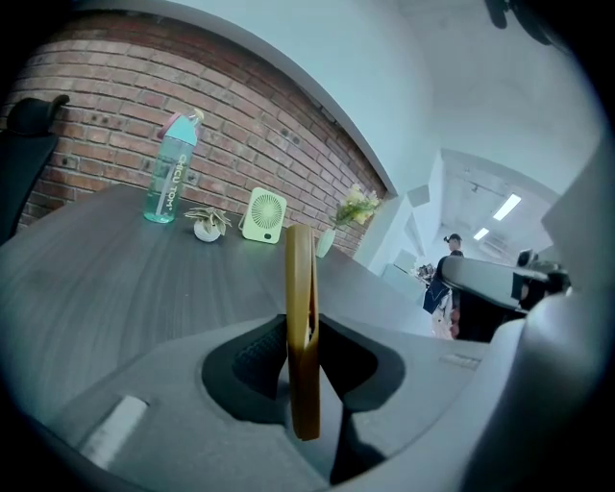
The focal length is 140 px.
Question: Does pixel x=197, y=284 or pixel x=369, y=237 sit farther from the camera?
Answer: pixel x=369, y=237

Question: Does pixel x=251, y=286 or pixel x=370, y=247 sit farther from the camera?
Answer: pixel x=370, y=247

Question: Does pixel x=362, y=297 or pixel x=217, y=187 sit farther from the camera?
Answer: pixel x=217, y=187

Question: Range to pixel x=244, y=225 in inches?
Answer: 16.1

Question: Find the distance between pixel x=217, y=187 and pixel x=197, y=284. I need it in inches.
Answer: 19.6

